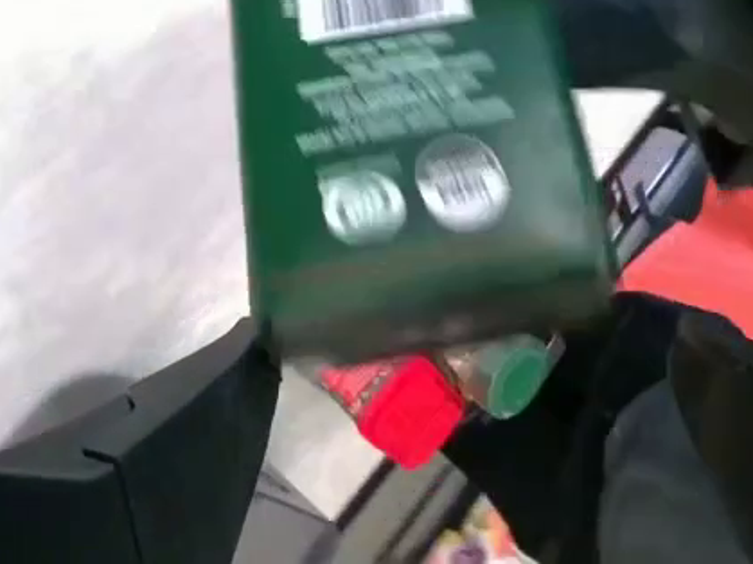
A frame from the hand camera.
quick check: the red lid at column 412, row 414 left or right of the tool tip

left

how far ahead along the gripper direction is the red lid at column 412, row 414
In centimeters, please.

13.9

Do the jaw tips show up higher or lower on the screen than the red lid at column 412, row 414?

higher

